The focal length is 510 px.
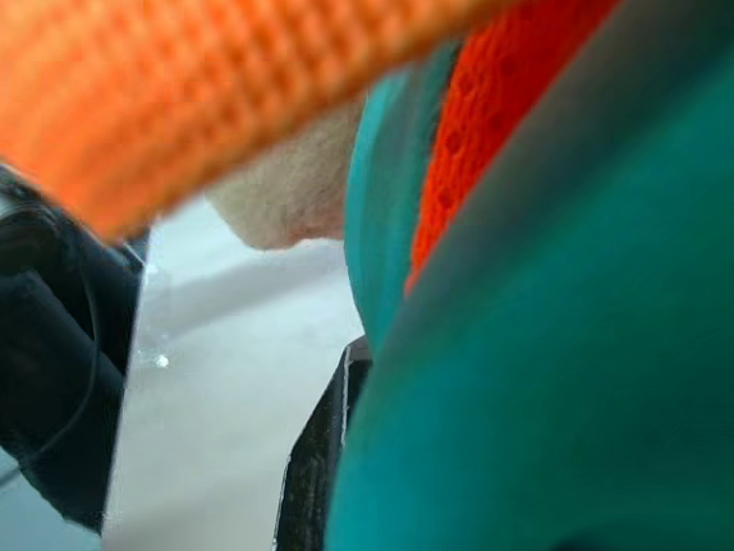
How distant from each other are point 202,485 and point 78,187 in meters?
0.287

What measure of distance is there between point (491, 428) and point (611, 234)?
0.021m

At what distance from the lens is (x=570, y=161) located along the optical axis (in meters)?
0.044

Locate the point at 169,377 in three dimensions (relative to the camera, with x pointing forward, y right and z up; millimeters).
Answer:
(370, -146, -76)

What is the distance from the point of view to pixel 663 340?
4.4 cm

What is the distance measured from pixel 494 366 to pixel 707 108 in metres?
0.027

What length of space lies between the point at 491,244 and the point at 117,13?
0.038m

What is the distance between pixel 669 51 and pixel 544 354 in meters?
0.027

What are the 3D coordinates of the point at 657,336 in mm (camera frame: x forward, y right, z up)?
(44, 25, -5)

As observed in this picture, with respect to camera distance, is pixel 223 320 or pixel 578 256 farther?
pixel 223 320

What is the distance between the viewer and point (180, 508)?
11.22 inches

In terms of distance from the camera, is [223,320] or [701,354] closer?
[701,354]

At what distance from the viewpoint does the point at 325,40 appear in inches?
1.60

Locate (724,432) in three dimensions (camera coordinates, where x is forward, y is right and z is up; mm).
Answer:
(46, 33, -14)

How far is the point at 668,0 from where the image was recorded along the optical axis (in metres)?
0.041

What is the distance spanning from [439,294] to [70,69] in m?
0.039

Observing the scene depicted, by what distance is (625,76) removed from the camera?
0.041m

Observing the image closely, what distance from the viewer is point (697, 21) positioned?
3.9cm

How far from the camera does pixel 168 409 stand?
1.136ft

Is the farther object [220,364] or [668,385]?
[220,364]

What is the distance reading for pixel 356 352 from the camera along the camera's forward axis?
0.271 feet
